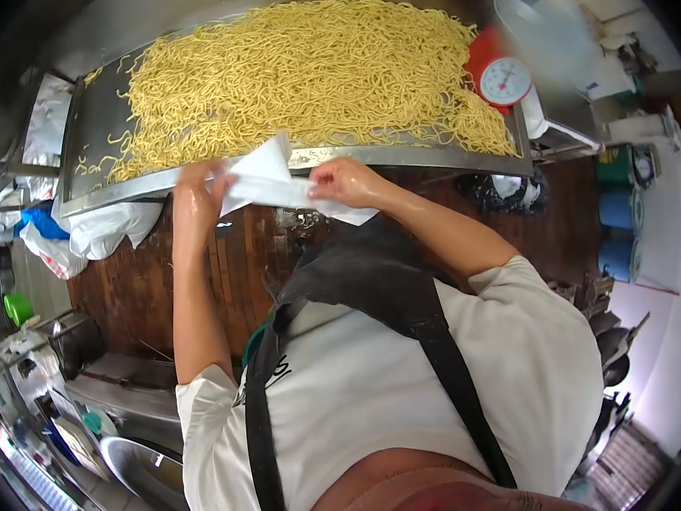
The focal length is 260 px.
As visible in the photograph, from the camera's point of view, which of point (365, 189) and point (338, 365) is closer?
point (338, 365)

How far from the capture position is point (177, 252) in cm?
32.3

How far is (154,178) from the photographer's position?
0.592 metres

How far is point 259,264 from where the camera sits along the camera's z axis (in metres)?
1.460

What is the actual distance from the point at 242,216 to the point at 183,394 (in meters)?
1.306

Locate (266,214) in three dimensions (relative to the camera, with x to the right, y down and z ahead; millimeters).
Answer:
(-439, -242, 1501)

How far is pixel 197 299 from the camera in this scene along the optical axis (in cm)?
32.8

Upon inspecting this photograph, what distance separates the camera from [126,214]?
108.0 cm

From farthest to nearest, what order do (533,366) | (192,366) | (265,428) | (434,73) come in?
(434,73) → (192,366) → (265,428) → (533,366)

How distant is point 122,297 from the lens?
1414 millimetres

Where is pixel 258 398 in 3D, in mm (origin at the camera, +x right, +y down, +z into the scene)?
(-77, 136, 215)

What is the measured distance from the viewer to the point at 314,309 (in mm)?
298

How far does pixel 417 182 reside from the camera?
59.74 inches

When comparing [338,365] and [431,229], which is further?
[431,229]

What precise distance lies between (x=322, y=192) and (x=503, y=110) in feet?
2.570

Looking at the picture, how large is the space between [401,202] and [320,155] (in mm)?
339

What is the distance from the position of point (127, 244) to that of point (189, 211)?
5.389 ft

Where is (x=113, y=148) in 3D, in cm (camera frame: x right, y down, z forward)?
(-76.0, -36.8, 57.6)

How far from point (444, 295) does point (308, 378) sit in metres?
0.149

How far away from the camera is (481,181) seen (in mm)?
1251

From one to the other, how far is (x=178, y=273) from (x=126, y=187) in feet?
1.815

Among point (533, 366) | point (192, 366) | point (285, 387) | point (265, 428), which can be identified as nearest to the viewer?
point (533, 366)
